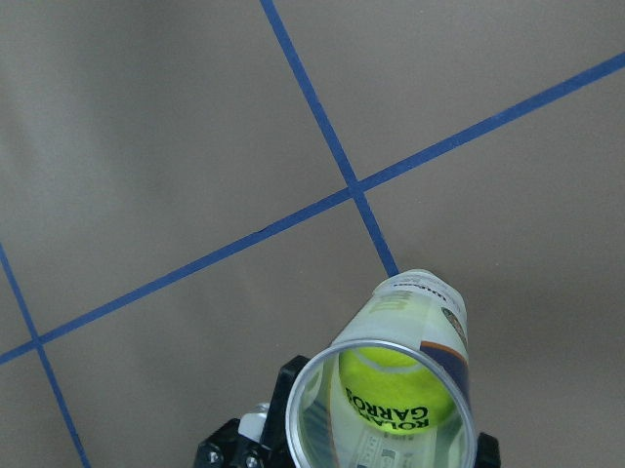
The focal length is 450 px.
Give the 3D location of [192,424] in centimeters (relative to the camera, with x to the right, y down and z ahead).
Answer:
(-12.0, 19.3, 45.1)

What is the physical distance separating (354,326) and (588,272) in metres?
0.220

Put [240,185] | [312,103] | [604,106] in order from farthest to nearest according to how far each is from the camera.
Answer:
[240,185], [312,103], [604,106]

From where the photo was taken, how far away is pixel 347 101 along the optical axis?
0.380 meters

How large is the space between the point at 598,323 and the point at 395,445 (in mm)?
218

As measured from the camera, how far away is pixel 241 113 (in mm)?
409

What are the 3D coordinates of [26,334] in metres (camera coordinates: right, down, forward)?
(-0.323, 0.116, 0.508)

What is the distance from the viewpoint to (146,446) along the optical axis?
1.539 feet

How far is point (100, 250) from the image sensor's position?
1.537 ft

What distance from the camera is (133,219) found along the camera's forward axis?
454 millimetres

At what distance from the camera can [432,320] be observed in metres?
0.223

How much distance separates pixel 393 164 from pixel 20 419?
0.512 m

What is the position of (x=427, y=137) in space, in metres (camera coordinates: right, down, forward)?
(0.092, -0.076, 0.363)

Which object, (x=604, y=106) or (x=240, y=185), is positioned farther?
(x=240, y=185)

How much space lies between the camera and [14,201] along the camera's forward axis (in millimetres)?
499

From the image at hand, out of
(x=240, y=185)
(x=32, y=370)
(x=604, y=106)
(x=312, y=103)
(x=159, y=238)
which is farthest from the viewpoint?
(x=32, y=370)

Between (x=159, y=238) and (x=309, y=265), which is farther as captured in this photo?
(x=159, y=238)

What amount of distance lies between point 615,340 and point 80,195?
0.502 m

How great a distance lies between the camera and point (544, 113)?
0.336m

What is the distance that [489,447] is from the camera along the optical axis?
191 mm

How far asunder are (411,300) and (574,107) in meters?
0.208

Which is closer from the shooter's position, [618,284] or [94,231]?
[618,284]

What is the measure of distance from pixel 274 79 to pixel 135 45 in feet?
0.499
